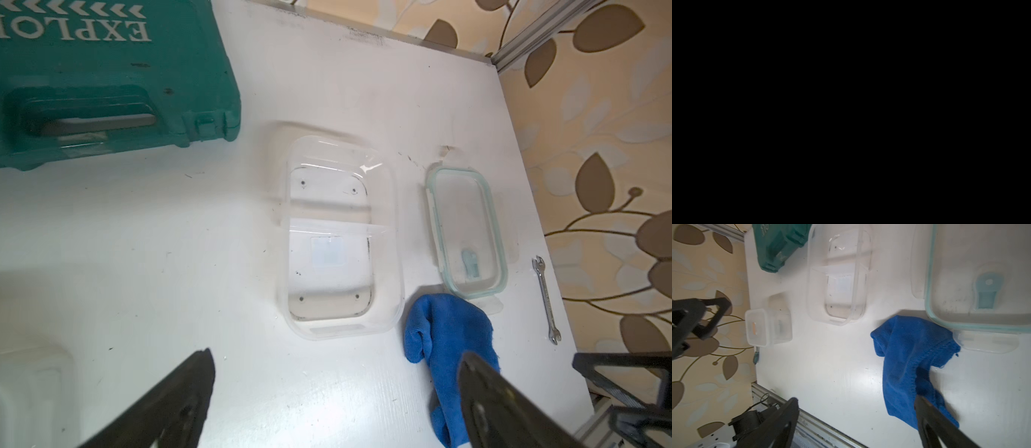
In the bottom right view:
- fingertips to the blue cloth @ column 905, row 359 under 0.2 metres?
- yes
